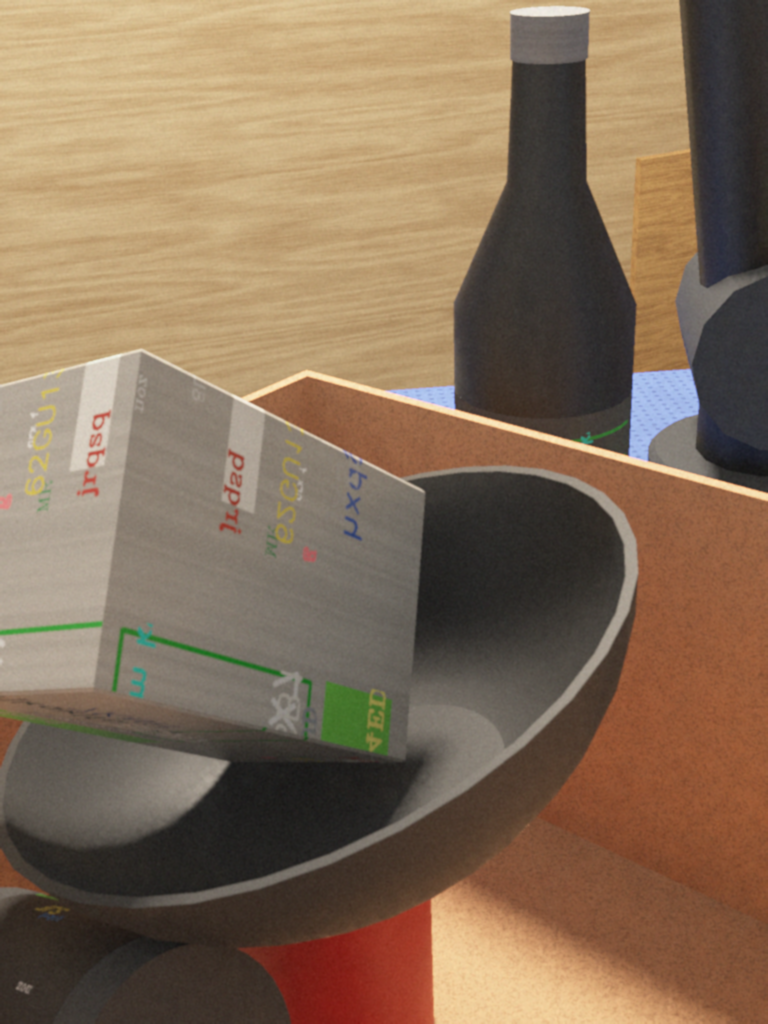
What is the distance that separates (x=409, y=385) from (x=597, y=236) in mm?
2491

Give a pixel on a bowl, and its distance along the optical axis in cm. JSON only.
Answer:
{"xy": [473, 694], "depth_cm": 39.1}

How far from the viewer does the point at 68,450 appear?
12.10 inches

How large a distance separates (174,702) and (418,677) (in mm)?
124

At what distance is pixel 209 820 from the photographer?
38.3 cm

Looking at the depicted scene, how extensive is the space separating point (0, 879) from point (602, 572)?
0.852 feet

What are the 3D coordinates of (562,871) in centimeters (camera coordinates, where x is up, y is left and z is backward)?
(-13.9, -6.9, -52.0)

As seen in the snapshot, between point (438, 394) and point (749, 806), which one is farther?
point (438, 394)

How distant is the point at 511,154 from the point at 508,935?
0.975ft

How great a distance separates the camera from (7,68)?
8.085ft

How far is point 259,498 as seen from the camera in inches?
12.93

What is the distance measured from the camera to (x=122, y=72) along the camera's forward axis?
99.84 inches

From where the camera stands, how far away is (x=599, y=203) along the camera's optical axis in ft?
9.828

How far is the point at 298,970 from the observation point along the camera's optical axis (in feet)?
1.307

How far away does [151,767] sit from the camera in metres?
0.393

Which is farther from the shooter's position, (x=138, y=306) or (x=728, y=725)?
(x=138, y=306)

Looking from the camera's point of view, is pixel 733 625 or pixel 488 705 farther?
pixel 733 625

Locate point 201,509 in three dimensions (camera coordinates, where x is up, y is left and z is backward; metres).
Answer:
(0.001, 0.042, -0.312)
